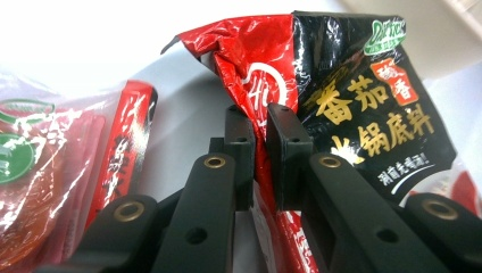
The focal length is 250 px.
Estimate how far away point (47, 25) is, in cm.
11.7
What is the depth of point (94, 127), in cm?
9.7
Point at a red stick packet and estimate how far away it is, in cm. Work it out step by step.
Location: (122, 148)
Opposite edges: (106, 153), (141, 162)
Size in the image = sqrt((141 - 106)**2 + (162 - 153)**2) = 36 px
Actual size ~ 1.3 cm
Distance = focal length * actual size / size in the image = 250 * 1.3 / 36 = 9.0 cm
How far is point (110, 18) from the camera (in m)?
0.128
